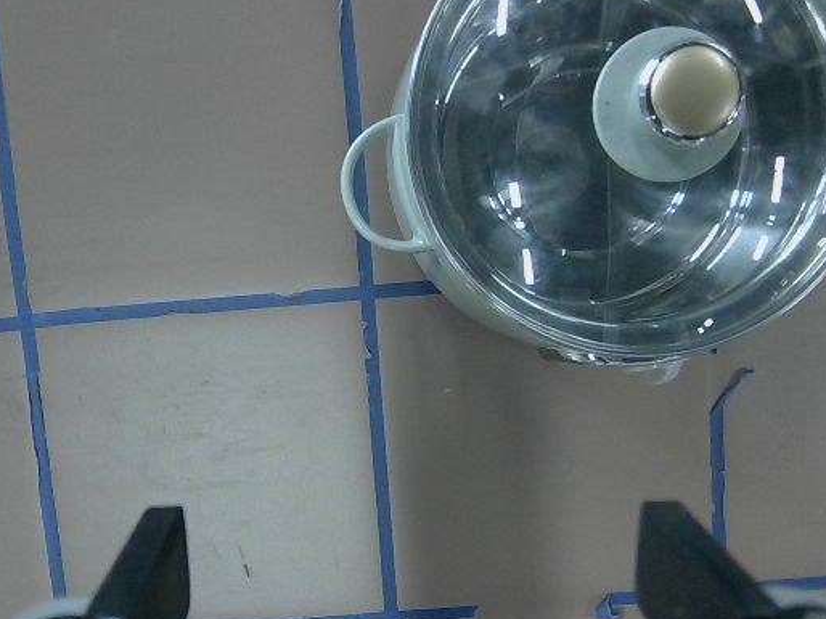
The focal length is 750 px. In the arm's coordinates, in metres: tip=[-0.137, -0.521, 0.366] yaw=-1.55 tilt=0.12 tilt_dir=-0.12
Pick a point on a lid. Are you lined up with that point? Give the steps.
Lid: at (635, 126)
Spot straight below the gripper: (377, 352)
Offset right in the picture ≈ 0.113 m
Offset up in the picture ≈ 0.118 m
Picture right, in the arm's axes = (cos(yaw), sin(yaw)) = (cos(-1.55), sin(-1.55)) = (0.021, -1.000)
Picture up, in the arm's axes = (-sin(yaw), cos(yaw)) = (1.000, 0.021)
Move = offset right * picture right + offset up * picture up = 0.113 * (0.021, -1.000) + 0.118 * (1.000, 0.021) = (0.120, -0.111) m
New position = tip + move = (-0.137, -0.521) + (0.120, -0.111) = (-0.017, -0.632) m
Distance to move = sqrt(0.120^2 + (-0.111)^2) = 0.163 m
Lined up (within 0.02 m)? 0.163 >= 0.02, so no
